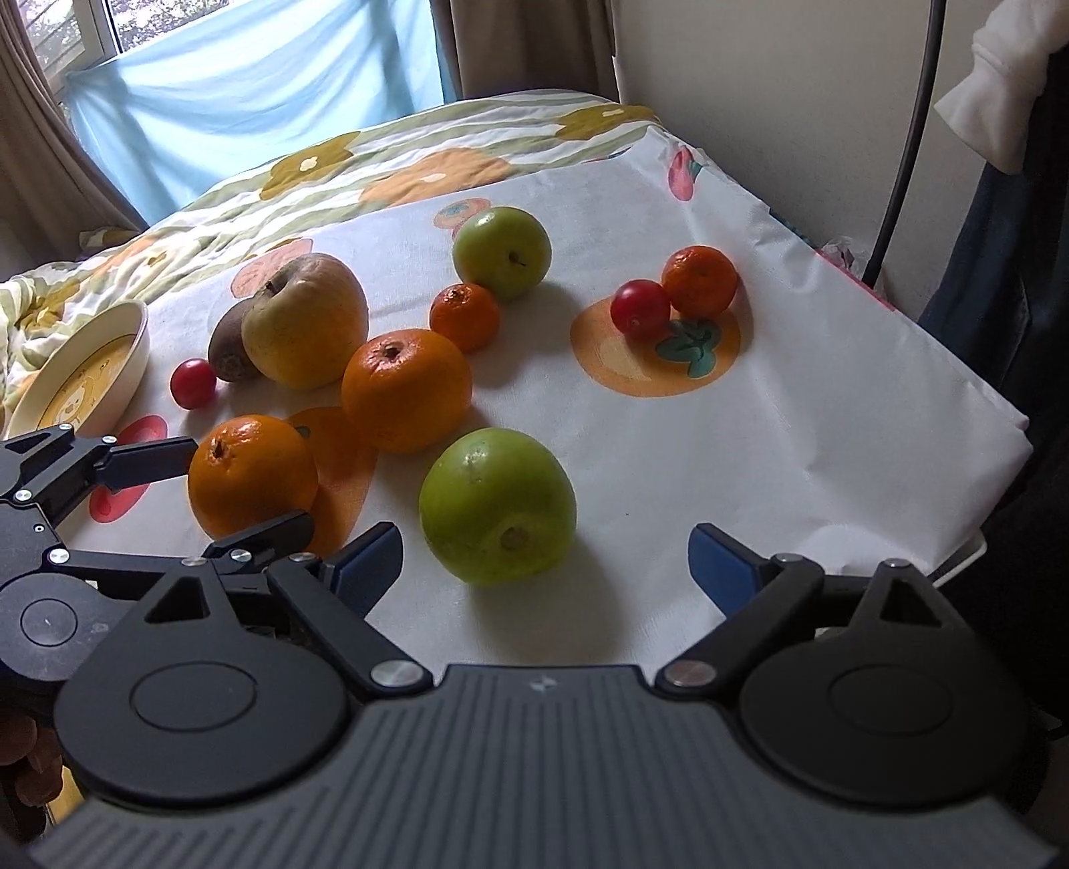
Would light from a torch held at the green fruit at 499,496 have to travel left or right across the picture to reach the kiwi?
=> left
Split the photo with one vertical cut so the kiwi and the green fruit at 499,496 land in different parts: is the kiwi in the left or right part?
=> left
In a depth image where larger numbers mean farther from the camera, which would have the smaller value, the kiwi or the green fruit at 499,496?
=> the green fruit
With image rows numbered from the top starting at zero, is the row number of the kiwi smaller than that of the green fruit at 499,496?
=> yes
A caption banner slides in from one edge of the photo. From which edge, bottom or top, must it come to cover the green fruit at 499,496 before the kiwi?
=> bottom
